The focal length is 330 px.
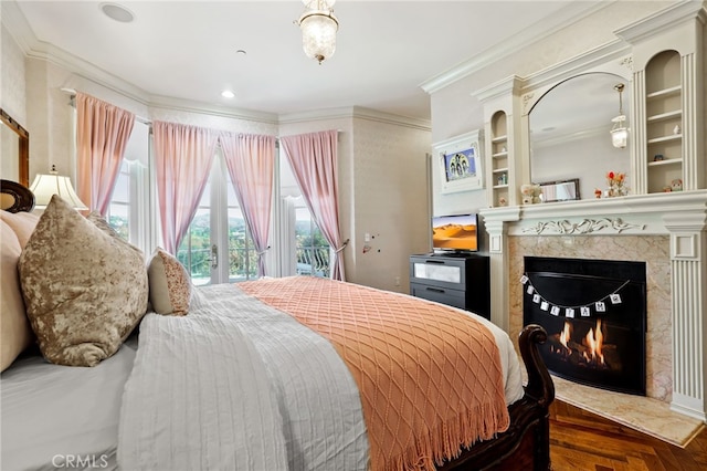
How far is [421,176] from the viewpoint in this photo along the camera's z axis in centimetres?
498

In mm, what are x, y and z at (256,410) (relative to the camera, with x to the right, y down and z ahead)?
(-233, 422, 790)

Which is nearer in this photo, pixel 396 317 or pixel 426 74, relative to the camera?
pixel 396 317

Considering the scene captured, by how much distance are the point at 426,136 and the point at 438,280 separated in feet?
8.59

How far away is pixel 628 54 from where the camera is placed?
2350 mm

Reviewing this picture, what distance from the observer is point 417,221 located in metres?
4.90

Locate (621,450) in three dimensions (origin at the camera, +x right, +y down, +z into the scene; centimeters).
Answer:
(145, 116, 177)

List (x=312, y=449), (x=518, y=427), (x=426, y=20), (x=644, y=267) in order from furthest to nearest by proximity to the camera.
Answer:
1. (x=426, y=20)
2. (x=644, y=267)
3. (x=518, y=427)
4. (x=312, y=449)

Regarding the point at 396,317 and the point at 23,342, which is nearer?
the point at 23,342

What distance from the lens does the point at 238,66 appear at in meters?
3.32

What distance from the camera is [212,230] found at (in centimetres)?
427

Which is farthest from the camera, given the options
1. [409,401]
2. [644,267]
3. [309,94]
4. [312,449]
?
[309,94]

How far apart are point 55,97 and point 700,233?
5.08 m

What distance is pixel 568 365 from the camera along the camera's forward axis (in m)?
2.62

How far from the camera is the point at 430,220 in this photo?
16.4 feet

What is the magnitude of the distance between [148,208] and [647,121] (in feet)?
15.5

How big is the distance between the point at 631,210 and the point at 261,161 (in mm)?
3887

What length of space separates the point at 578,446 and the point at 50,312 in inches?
97.0

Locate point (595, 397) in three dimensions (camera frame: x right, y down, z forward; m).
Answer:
(1.72, 1.15, 2.32)

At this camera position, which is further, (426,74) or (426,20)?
(426,74)

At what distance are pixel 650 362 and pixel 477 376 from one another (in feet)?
6.08

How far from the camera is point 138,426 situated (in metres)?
0.69

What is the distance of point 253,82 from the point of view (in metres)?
3.65
